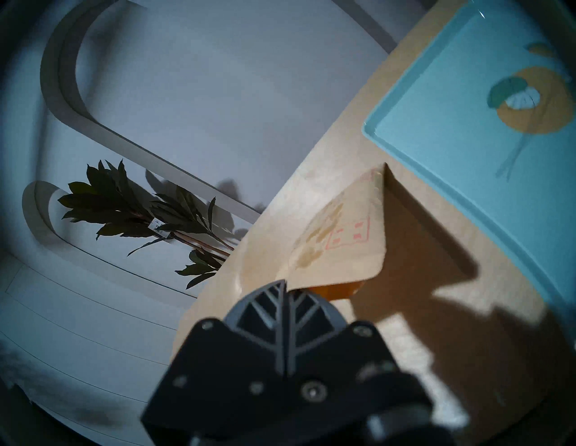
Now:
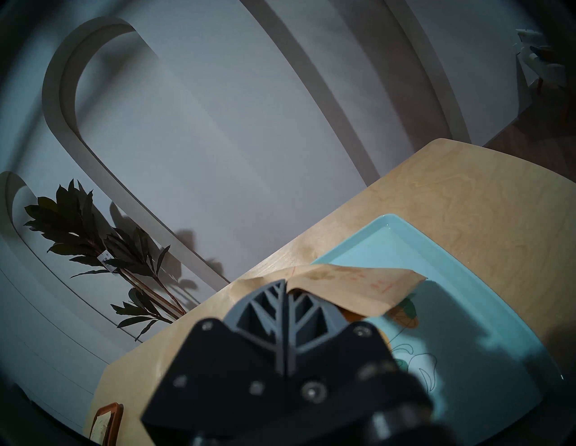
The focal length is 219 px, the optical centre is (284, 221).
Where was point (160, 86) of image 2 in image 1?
[157, 38]
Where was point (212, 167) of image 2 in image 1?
[233, 104]
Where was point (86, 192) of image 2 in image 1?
[117, 168]
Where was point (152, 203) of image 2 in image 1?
[185, 162]
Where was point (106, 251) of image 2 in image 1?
[155, 219]
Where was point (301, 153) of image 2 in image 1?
[326, 56]
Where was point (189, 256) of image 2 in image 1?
[236, 206]
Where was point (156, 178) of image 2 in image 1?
[182, 135]
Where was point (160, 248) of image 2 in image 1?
[206, 203]
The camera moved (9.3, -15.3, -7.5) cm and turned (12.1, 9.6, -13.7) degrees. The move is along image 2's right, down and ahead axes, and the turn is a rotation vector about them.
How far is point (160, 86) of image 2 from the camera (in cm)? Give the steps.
Match in image 1: (157, 38)
Lens distortion: too large to triangulate
Depth by eye ~ 117.7 cm
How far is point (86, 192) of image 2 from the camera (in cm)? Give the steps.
Match in image 1: (117, 168)
Lens distortion: too large to triangulate
Depth by eye ~ 119.2 cm
